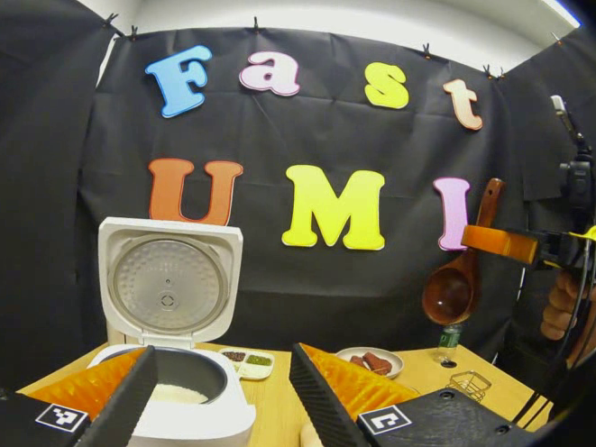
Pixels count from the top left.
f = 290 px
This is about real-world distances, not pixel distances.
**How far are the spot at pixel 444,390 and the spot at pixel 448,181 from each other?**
100.9 centimetres.

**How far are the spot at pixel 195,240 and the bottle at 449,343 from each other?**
72.5 centimetres.

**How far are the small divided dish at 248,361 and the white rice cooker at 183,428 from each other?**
46.9 centimetres.

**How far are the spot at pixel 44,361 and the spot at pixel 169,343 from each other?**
64.9 centimetres.

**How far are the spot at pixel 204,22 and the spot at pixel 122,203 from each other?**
96.9 centimetres.

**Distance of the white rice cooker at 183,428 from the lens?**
19.5 centimetres.

